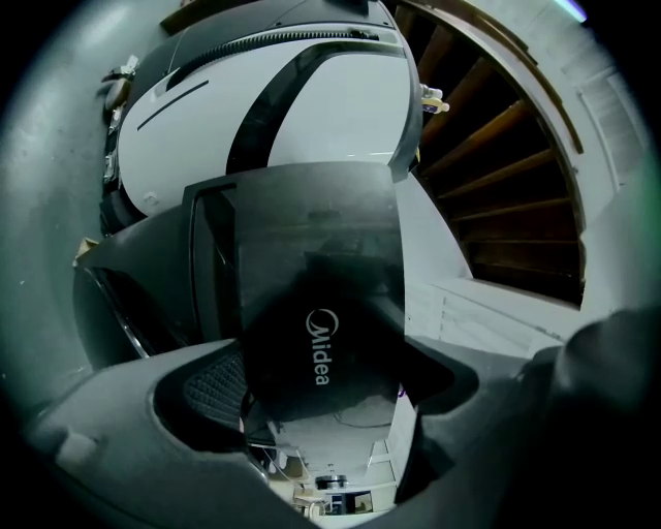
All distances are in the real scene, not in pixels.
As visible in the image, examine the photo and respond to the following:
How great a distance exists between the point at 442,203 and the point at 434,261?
0.655m

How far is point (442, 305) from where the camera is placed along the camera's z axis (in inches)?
88.84

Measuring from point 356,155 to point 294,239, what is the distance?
1.012ft

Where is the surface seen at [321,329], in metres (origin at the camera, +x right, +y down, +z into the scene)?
(-0.003, 0.038, 0.085)

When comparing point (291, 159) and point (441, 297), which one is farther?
point (441, 297)

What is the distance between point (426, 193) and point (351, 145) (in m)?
1.614

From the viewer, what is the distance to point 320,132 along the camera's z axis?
247mm

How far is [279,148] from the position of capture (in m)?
0.254

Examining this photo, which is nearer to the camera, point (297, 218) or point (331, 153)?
point (297, 218)

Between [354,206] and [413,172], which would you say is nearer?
[354,206]

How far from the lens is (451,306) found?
6.740 ft

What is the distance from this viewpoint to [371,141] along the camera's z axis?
10.51 inches

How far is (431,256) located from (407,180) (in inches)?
34.18

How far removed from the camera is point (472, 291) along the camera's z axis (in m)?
1.409

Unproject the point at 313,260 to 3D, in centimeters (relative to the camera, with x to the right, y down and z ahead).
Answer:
(-0.8, -0.1, 8.9)

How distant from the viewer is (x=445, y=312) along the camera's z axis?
220.5cm

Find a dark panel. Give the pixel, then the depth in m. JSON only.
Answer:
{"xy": [309, 289], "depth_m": 0.088}

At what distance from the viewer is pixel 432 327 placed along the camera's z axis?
2504 mm
